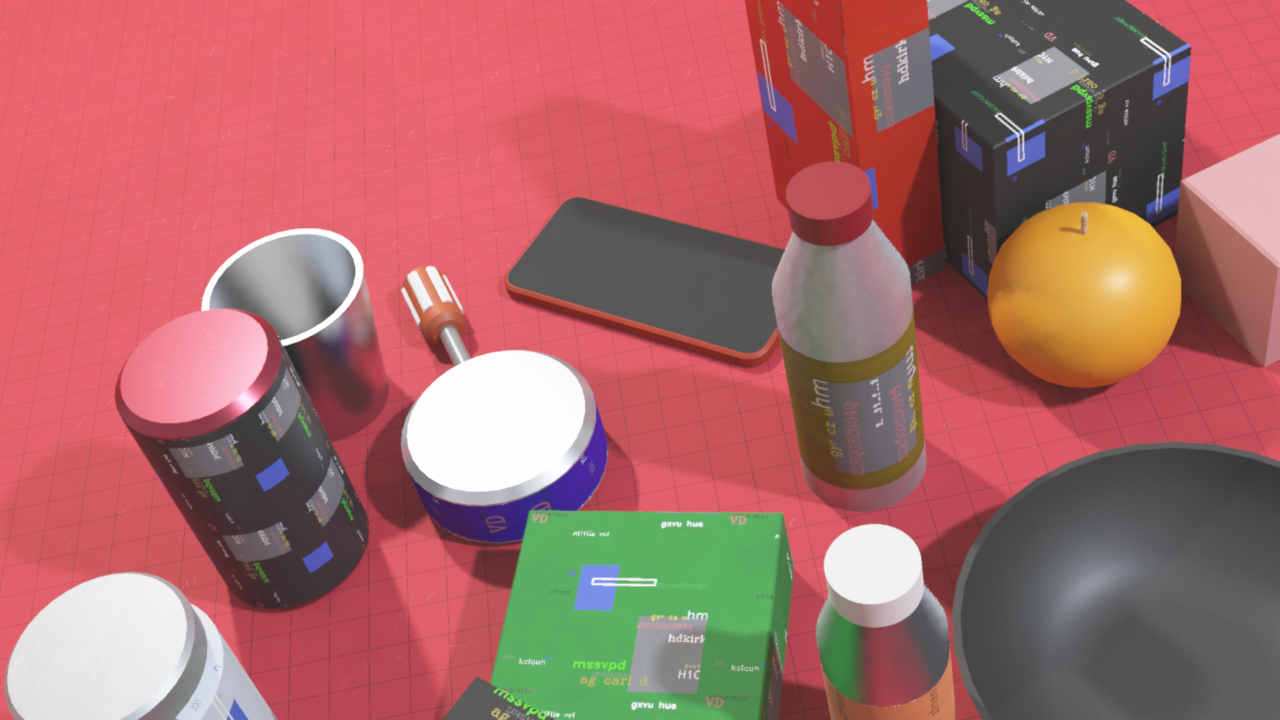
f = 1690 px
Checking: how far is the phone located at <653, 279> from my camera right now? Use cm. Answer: The range from the camera to the phone located at <653, 279> is 79.2 centimeters.
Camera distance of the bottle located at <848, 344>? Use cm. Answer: Looking through the camera, the bottle located at <848, 344> is about 61.6 centimeters away.
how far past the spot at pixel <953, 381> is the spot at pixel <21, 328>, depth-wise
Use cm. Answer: The camera's distance to the spot at pixel <21, 328> is greater than its distance to the spot at pixel <953, 381> by 13.4 centimeters.
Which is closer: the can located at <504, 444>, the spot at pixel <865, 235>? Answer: Checking the can located at <504, 444> against the spot at pixel <865, 235>, the one with less depth is the spot at pixel <865, 235>.
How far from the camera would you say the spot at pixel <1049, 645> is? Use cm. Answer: Measured from the camera, the spot at pixel <1049, 645> is 62.6 centimeters away.
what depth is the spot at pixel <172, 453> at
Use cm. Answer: Seen from the camera, the spot at pixel <172, 453> lies at a depth of 63.1 centimeters.
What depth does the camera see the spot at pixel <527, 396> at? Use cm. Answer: The distance between the lens and the spot at pixel <527, 396> is 71.9 centimeters.
